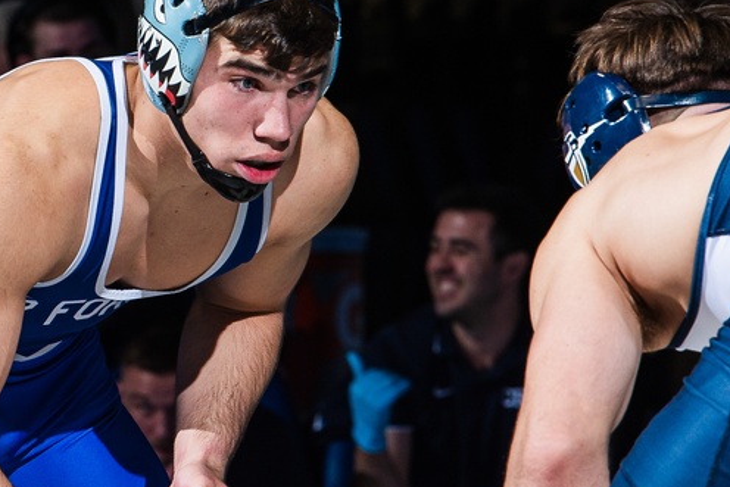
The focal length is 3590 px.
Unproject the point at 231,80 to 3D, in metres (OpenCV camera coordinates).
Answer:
(-0.18, -0.23, 4.97)

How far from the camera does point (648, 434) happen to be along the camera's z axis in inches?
172

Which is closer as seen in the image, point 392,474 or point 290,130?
point 290,130

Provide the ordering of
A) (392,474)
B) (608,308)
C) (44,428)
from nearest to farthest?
(608,308) < (44,428) < (392,474)

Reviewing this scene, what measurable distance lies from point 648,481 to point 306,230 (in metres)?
1.63

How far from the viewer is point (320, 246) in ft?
38.5

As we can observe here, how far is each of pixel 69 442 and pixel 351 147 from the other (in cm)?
67

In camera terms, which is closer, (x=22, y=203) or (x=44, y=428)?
(x=22, y=203)

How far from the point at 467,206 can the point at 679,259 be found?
202 inches

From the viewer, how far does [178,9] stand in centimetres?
499

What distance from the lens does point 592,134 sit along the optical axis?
5.21 m

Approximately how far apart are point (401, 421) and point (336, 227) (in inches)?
127

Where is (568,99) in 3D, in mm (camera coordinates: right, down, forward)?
(297, -210, 5225)

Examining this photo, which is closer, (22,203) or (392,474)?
(22,203)

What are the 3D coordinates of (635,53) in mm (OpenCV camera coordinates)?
(395, -277, 5241)

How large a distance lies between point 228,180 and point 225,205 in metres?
0.37

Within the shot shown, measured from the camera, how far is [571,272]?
460 centimetres

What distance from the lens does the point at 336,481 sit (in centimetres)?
921

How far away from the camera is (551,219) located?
12341 millimetres

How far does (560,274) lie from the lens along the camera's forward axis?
15.2 feet

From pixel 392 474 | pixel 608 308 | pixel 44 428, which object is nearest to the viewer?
pixel 608 308

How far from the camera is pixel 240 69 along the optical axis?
4957 mm

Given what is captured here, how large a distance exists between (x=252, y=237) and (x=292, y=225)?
0.18m
